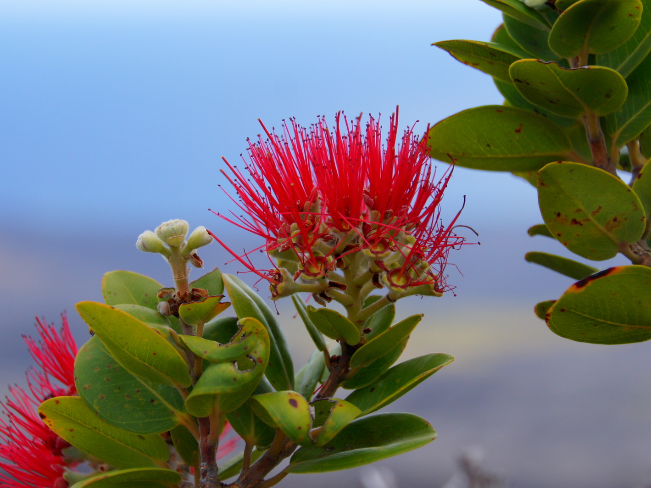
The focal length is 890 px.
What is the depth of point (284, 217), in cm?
29.1
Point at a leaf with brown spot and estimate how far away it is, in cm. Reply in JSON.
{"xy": [617, 306], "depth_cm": 26.8}
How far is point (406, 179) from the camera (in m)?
0.29
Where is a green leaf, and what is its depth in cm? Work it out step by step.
Pixel: (498, 140)
Edge pixels: (428, 138), (570, 143)
Size in the image = √((570 - 428)² + (143 - 138)²) = 142 px
Real size ≈ 5.0 cm
Depth = focal length × real size / size in the image = 890 × 5.0 / 142 = 31.3 cm
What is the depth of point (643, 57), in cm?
30.6
